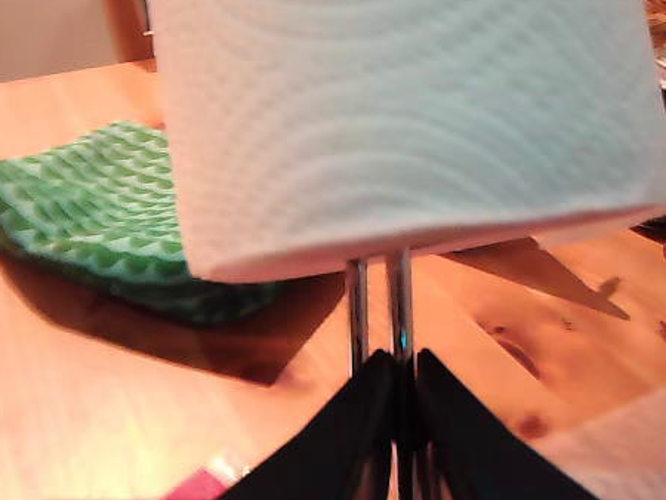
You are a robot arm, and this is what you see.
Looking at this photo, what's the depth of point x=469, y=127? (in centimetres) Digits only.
9.8
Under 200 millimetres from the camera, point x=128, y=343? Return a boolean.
false
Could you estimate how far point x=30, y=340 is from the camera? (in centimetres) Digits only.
38.3
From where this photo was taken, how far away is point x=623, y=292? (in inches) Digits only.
15.6
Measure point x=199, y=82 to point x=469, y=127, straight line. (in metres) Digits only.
0.042
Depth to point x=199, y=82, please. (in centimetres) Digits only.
10.4
